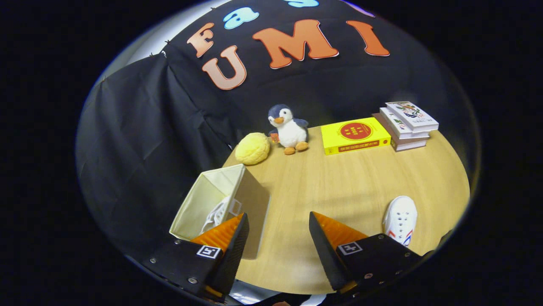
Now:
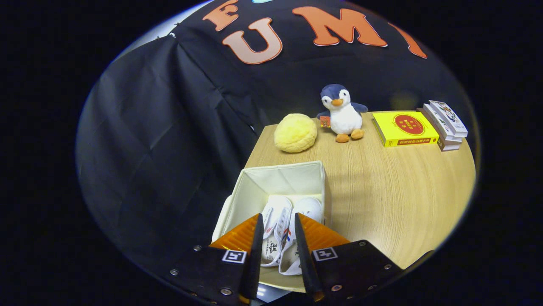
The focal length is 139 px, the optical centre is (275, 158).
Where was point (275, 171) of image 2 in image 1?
[220, 173]
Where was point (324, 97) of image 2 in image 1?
[269, 117]
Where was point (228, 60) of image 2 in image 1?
[208, 84]
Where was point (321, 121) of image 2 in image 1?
[272, 137]
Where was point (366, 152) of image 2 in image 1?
[308, 161]
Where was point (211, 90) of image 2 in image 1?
[194, 112]
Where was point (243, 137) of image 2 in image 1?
[222, 154]
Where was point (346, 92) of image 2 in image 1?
[287, 110]
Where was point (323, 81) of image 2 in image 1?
[282, 102]
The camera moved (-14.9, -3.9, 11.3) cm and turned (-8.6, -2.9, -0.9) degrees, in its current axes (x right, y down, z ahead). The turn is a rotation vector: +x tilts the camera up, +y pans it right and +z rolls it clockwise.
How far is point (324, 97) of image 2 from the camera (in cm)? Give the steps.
Same point in image 1: (269, 117)
Lens distortion: too large to triangulate
Depth by eye ~ 39.1 cm
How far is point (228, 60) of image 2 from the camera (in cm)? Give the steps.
Same point in image 1: (208, 84)
Lens distortion: too large to triangulate
Depth by eye ~ 56.0 cm
